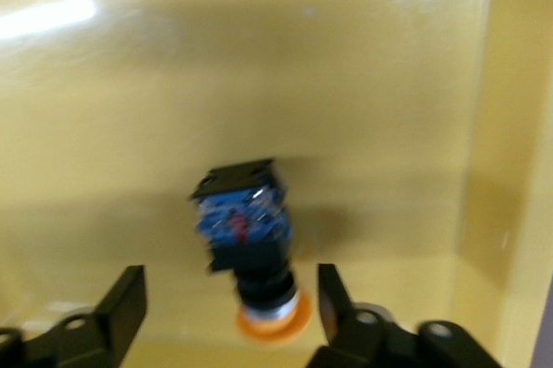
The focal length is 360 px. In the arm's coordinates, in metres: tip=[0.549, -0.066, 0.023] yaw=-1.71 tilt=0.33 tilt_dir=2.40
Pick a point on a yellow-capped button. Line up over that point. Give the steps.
Yellow-capped button: pixel (245, 241)
Spot straight below the gripper: (231, 275)
Gap right in the picture ≈ 0.008 m
Gap up in the picture ≈ 0.022 m
Picture right, in the arm's axes = (cos(yaw), sin(yaw)) = (cos(-1.71), sin(-1.71)) = (-0.139, -0.990)
Picture up, in the arm's axes = (-sin(yaw), cos(yaw)) = (0.990, -0.139)
Move = gap right × picture right + gap up × picture up = 0.008 × (-0.139, -0.990) + 0.022 × (0.990, -0.139) = (0.021, -0.011) m
Goal = tip + move = (0.549, -0.066) + (0.021, -0.011) = (0.570, -0.077) m
Length of the move = √(0.021² + (-0.011)²) = 0.024 m
Lined up already (within 0.02 m)? 0.024 ≥ 0.02, so no
